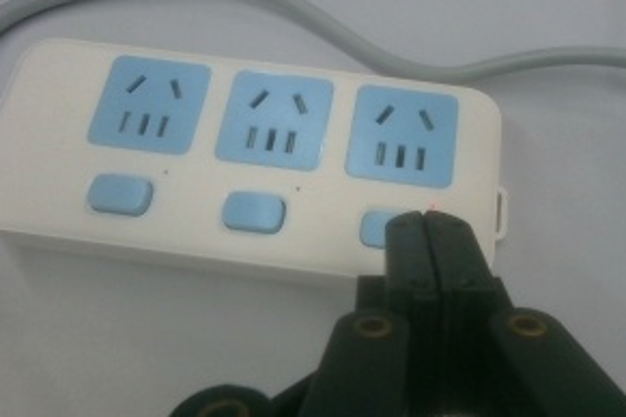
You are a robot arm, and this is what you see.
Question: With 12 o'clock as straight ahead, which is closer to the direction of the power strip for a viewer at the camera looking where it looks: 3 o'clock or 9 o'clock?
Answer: 9 o'clock

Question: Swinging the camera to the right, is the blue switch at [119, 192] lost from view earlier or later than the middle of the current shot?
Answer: earlier

